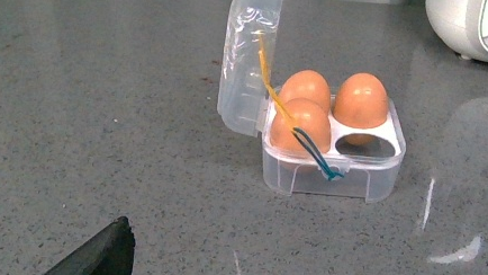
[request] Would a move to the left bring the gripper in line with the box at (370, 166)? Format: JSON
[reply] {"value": false}
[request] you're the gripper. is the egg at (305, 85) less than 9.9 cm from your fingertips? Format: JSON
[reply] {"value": false}
